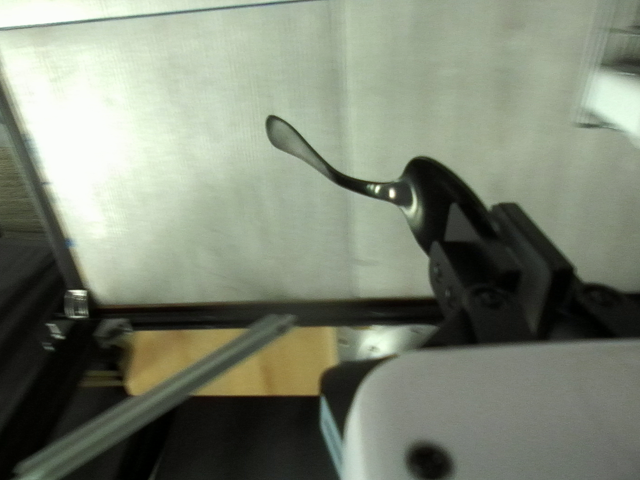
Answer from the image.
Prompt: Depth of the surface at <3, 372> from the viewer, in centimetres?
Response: 105 cm

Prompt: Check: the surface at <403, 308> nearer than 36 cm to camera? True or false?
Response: false

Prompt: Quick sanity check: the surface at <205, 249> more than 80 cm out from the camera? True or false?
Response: false

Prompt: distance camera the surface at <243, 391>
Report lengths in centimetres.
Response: 64 cm

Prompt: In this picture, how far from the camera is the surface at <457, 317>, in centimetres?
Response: 12 cm

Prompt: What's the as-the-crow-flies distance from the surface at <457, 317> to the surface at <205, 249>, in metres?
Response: 0.43 m

